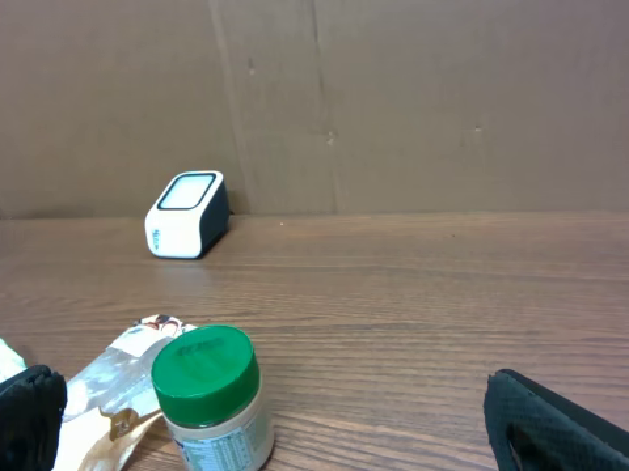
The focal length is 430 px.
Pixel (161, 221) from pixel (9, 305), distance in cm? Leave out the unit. 22.2
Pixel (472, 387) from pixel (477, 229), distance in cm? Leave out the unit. 27.1
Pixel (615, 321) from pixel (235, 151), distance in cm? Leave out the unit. 51.4
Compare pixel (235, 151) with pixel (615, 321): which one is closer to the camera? pixel (615, 321)
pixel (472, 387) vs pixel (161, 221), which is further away pixel (161, 221)
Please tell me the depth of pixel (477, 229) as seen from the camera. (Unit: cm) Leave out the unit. 55.2
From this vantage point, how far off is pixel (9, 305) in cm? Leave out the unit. 52.2
